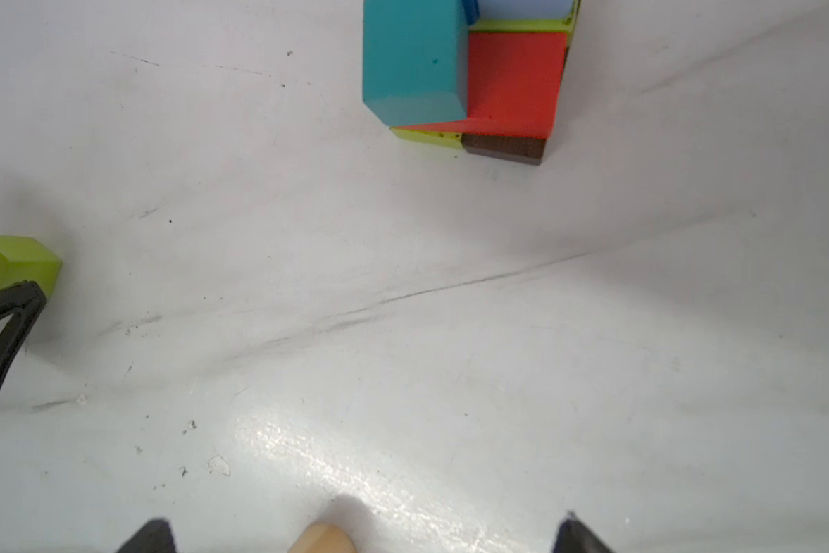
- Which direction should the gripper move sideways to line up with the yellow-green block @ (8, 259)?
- Left.
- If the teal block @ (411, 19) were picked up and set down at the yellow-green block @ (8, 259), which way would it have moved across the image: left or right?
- Left.
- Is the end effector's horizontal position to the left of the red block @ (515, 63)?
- Yes.
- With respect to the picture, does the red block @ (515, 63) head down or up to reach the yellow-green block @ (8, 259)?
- Down.
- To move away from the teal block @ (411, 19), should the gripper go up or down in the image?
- Down.
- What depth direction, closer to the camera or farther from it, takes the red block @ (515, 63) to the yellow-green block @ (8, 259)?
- Farther.
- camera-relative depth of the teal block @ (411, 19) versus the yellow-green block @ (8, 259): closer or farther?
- Closer.
